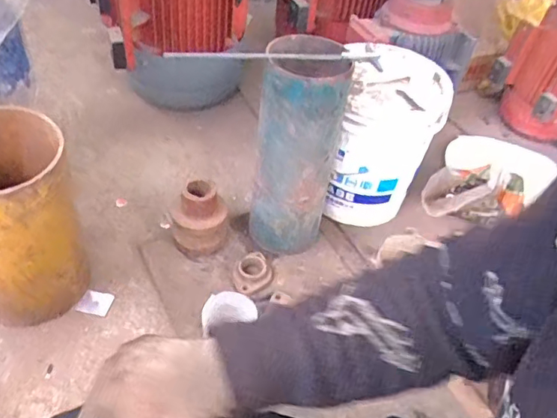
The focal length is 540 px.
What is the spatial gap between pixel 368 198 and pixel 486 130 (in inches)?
25.97

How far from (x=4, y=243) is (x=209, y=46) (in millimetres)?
729

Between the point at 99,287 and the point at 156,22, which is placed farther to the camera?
the point at 156,22

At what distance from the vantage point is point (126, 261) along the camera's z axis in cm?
109.9

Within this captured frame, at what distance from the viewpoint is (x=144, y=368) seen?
0.422 meters

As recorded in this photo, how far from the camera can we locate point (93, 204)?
3.885 feet

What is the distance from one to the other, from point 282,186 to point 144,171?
38.8 centimetres

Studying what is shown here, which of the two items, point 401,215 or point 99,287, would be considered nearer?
point 99,287

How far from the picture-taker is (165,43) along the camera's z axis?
130.4cm

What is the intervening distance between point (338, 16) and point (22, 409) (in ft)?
4.246

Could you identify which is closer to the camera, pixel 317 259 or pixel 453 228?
pixel 317 259

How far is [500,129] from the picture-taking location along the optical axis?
5.437ft

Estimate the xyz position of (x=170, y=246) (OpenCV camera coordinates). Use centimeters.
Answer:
(-22.4, 7.7, 111.4)

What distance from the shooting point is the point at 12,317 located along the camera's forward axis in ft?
3.118

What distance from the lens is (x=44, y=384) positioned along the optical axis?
0.919m

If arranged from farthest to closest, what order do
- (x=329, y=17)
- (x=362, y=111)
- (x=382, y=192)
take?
(x=329, y=17)
(x=382, y=192)
(x=362, y=111)

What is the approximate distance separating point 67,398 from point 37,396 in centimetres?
4.9

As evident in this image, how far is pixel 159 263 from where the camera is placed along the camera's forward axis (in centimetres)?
110.9

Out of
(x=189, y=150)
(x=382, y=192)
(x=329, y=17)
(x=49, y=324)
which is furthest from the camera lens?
(x=329, y=17)

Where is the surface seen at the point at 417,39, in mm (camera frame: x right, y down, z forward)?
(327, -399, 1281)

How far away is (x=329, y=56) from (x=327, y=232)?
1.396 feet

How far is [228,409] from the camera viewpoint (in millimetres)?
420

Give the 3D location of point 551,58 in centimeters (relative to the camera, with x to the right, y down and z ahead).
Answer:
(74.1, -41.0, 148.9)
